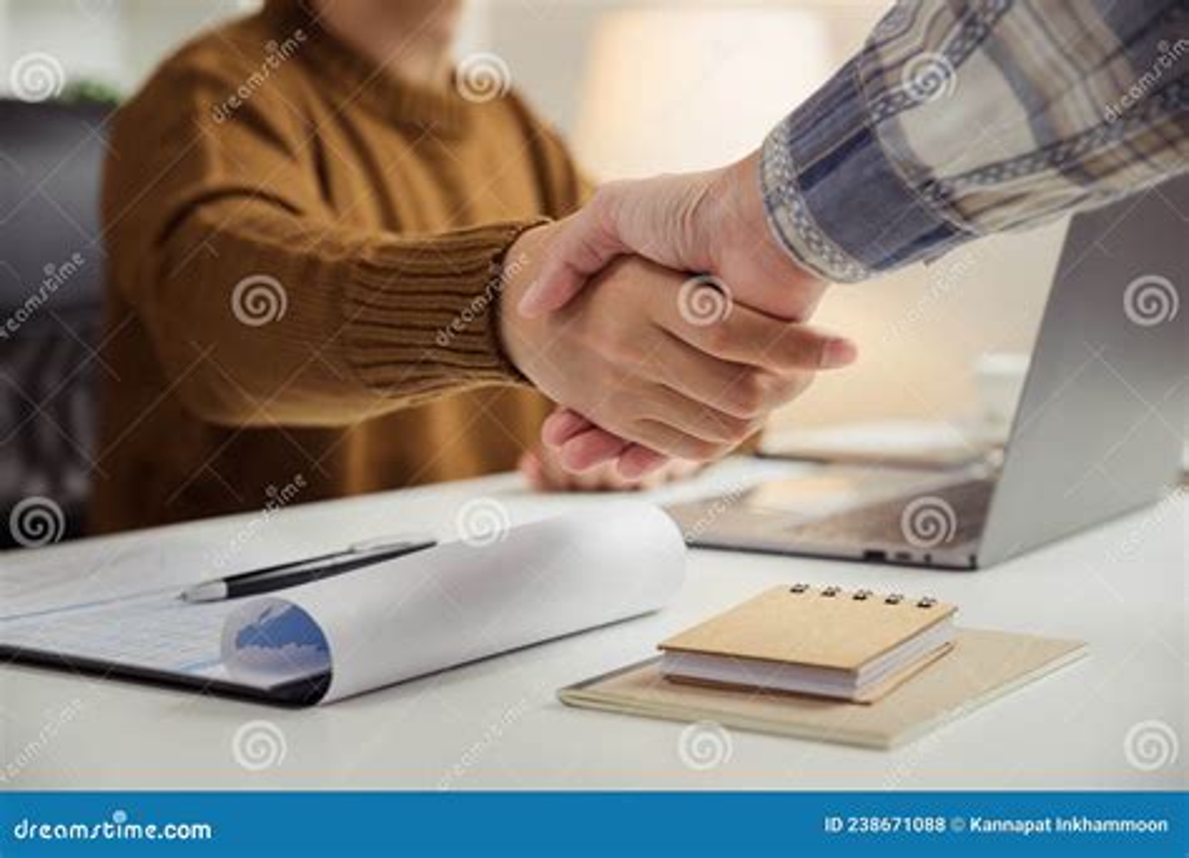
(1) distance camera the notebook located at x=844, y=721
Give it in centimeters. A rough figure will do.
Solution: 101cm
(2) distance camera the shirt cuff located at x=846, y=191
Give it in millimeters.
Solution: 1144mm
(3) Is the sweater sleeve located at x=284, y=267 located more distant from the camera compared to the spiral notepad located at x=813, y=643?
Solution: yep
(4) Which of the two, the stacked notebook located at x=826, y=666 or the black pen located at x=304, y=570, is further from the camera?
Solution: the black pen
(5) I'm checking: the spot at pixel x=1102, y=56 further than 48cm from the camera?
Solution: yep
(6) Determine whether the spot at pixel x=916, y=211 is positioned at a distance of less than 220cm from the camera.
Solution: yep
